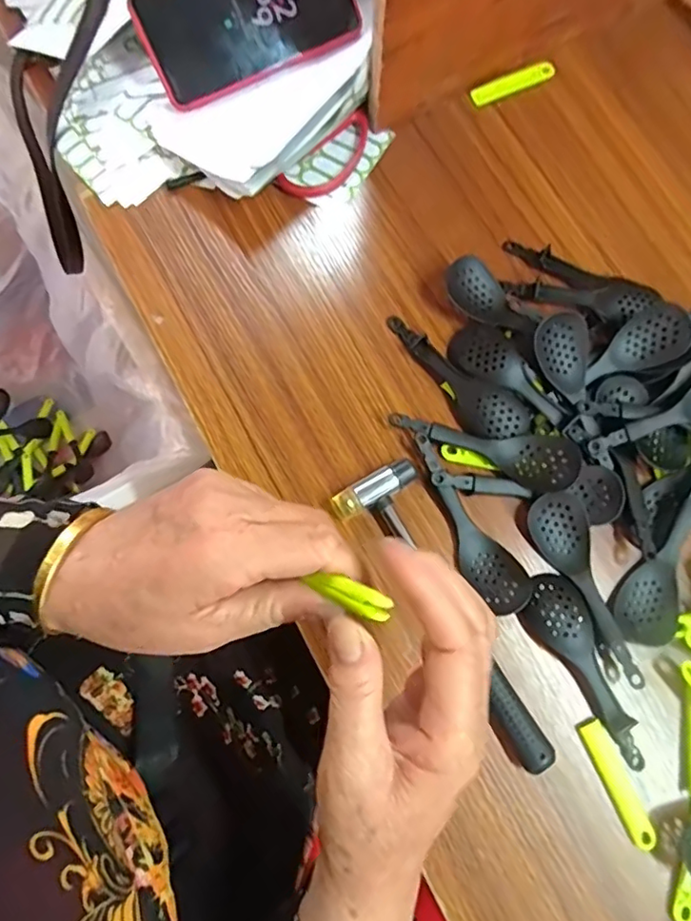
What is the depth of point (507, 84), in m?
0.47
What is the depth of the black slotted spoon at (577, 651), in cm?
35.9
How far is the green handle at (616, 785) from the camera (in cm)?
35.1
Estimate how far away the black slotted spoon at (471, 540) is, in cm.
37.6
